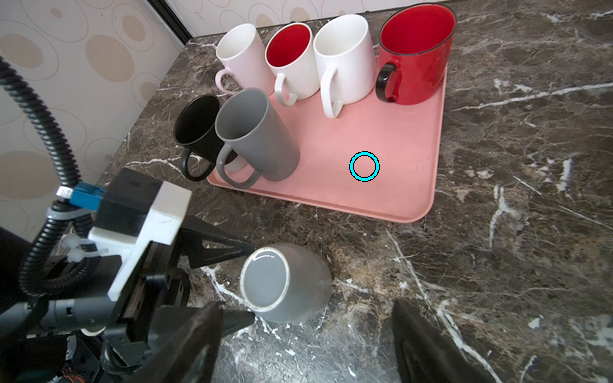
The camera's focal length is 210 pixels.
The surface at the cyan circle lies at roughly 0.313 meters from the camera.
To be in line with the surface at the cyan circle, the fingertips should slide 0.089 meters to the right.
